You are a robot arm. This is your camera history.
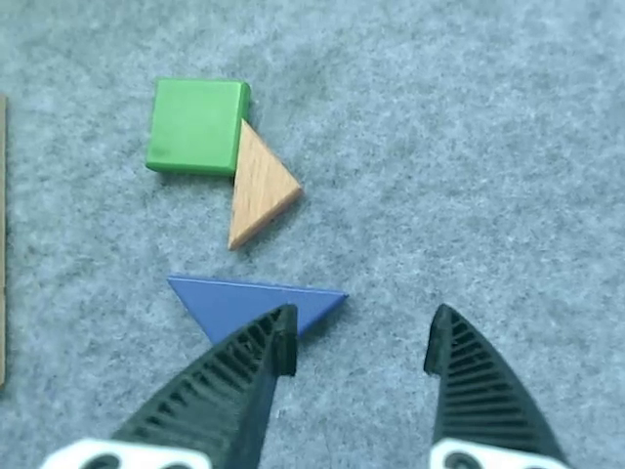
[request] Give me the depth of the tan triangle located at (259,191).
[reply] 15.9 cm.
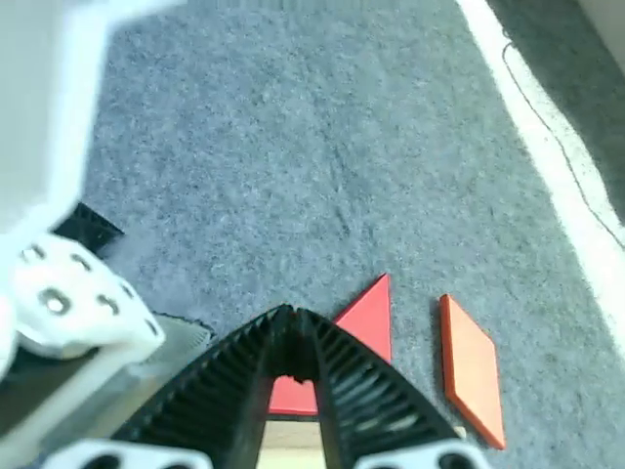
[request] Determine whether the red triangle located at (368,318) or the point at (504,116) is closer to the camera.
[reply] The red triangle located at (368,318).
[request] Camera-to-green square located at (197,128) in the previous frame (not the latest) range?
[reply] 16.4 cm.
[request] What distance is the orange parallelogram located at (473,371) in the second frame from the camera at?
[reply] 21.2 cm.
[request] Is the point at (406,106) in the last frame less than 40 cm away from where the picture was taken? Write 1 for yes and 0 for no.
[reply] 1
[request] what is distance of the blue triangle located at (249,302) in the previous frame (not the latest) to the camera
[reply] 15.4 cm.
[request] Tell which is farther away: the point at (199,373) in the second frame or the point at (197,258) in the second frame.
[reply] The point at (197,258) in the second frame.
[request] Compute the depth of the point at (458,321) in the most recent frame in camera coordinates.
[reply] 22.0 cm.
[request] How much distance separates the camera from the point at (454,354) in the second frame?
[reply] 21.2 cm.
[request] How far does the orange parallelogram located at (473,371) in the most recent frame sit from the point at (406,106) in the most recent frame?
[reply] 16.6 cm.
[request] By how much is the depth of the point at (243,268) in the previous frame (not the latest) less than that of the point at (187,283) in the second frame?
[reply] 3.2 cm.
